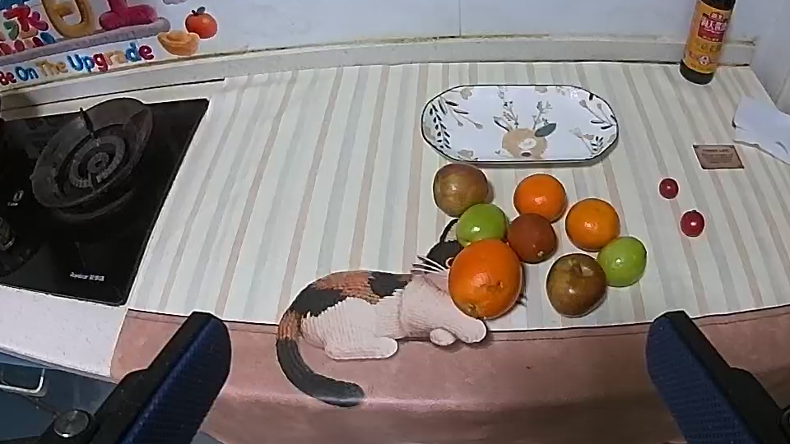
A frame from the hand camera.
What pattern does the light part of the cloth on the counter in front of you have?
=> Pale vertical stripes
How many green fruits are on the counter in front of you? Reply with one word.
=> Two
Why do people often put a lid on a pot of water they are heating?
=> So it boils faster
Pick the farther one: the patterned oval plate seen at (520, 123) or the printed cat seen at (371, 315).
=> the patterned oval plate
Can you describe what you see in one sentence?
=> A kitchen counter with a cloth that has a cat design holds assorted fruits and a decorated plate, with a stove on the left and a bottle at the back.
